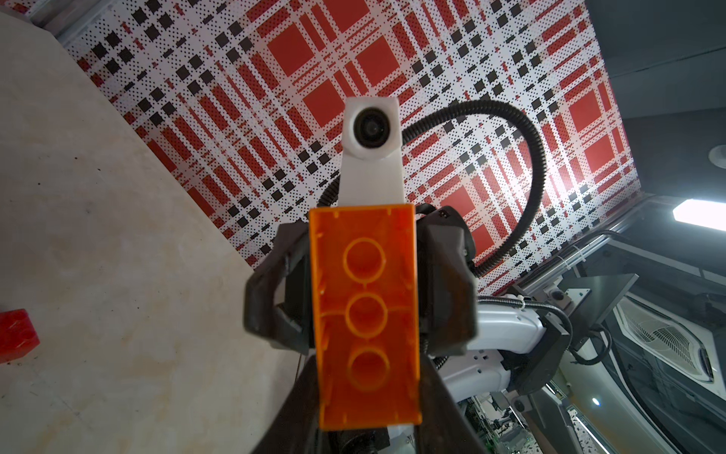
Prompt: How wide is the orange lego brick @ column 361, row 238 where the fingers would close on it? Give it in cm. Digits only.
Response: 3.3

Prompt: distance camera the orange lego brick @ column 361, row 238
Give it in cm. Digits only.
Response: 8.1

